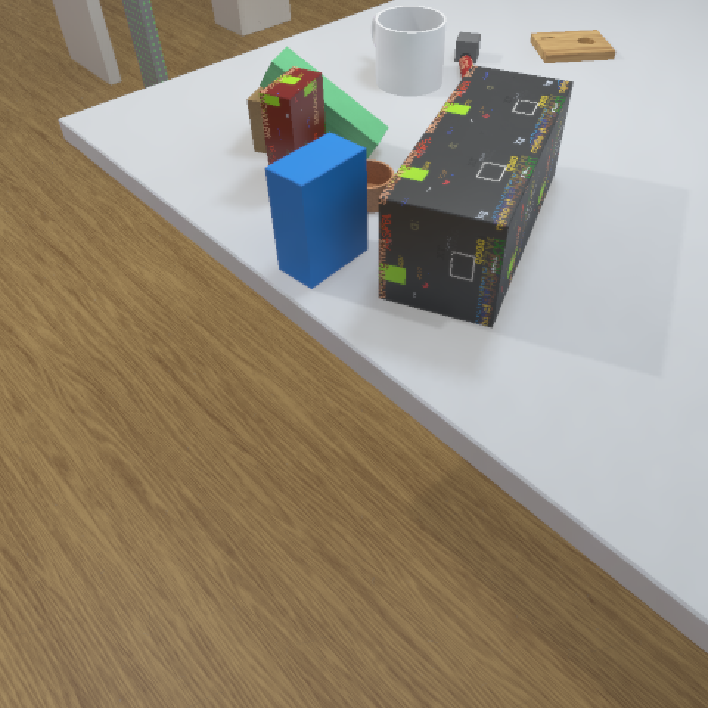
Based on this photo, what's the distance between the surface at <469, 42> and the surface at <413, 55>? 12.9 cm.
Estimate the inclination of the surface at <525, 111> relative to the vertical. 90 deg.
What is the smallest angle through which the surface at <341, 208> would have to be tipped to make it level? 90 deg.
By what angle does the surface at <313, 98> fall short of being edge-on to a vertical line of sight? 0 deg.
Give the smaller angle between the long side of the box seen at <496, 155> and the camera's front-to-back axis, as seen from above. 25 deg.
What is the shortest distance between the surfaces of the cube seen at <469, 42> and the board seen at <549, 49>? 8.4 cm.
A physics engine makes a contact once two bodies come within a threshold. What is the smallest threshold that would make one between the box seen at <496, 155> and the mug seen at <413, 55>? 15.8 cm.
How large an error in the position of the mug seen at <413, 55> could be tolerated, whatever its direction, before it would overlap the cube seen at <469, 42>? 4.3 cm.
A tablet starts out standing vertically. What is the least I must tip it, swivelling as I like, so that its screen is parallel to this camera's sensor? 46 deg.
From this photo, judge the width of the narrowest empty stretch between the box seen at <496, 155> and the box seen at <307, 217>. 3.5 cm.
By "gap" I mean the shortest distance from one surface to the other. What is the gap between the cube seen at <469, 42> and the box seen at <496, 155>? 24.9 cm.
